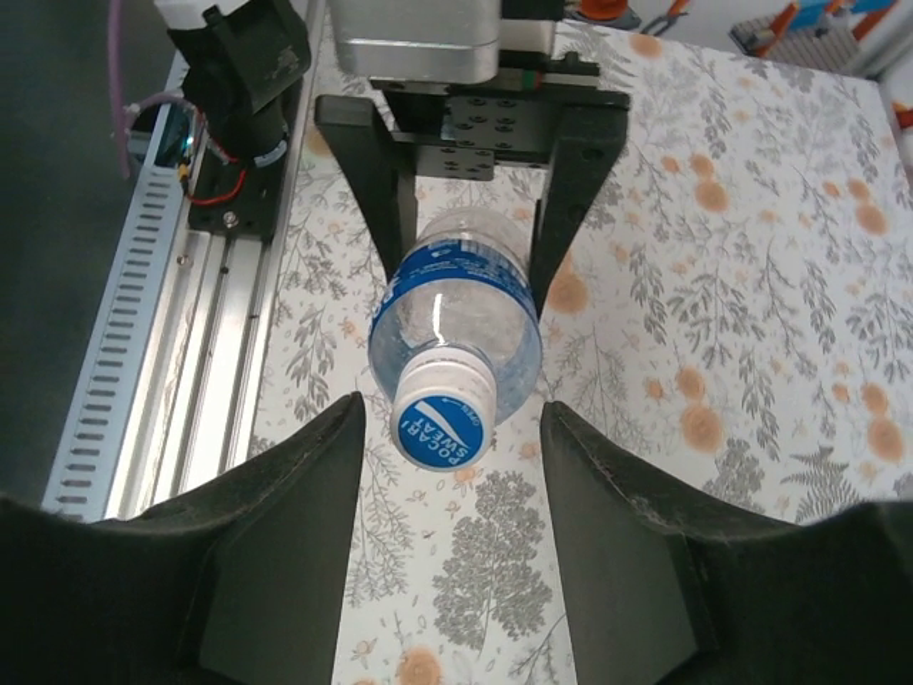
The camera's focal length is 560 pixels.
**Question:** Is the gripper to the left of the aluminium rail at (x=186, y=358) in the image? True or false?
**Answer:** false

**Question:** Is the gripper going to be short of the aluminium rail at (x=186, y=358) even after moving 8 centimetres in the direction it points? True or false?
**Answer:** true

